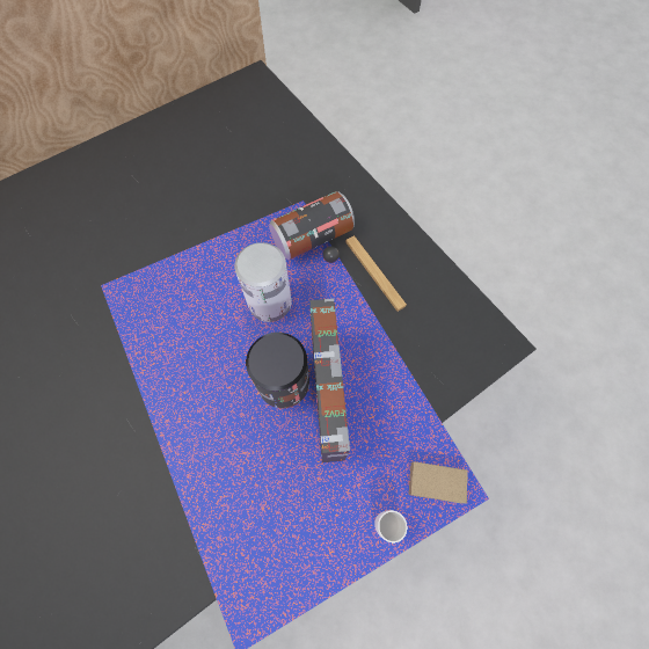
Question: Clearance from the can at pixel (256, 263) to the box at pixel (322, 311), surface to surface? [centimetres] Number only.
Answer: 5.0

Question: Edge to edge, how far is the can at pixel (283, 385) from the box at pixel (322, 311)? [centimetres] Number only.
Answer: 0.8

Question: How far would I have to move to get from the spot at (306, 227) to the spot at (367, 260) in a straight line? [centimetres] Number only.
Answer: 11.3

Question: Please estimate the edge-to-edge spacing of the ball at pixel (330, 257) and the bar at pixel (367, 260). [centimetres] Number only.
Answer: 2.5

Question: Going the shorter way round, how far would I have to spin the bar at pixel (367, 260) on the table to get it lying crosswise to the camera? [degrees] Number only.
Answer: 58

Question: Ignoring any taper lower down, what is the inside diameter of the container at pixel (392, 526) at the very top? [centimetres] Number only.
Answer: 3.1

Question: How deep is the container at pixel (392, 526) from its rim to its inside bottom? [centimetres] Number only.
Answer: 4.3

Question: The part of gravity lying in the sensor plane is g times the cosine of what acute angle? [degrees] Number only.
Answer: 67

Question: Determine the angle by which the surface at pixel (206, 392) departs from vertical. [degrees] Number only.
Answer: 90

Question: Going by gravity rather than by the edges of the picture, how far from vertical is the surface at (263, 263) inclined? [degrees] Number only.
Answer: 90

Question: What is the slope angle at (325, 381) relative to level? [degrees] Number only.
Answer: 0

